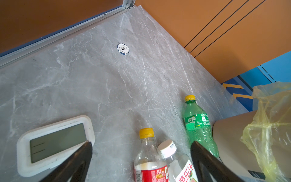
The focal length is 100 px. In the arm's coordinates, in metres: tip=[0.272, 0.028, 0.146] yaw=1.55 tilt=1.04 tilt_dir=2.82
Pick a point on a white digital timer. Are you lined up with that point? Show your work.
White digital timer: pixel (54, 145)
Spot straight below the gripper: (108, 149)
Gap right in the image ≈ -0.083 m
Gap up in the image ≈ 0.004 m
Image right, in the arm's axes = (cos(yaw), sin(yaw)) = (cos(1.55), sin(1.55)) = (0.021, 1.000)
Image up, in the arm's axes = (-sin(yaw), cos(yaw)) = (-1.000, 0.021)
Move = gap right × image right + gap up × image up = -0.083 × (0.021, 1.000) + 0.004 × (-1.000, 0.021) = (-0.006, -0.083) m
Target = tip + move = (0.272, 0.028) + (-0.006, -0.083) = (0.266, -0.055) m
Distance to move = √((-0.006)² + (-0.083)²) = 0.083 m
Lined up (within 0.02 m)? 0.083 ≥ 0.02, so no
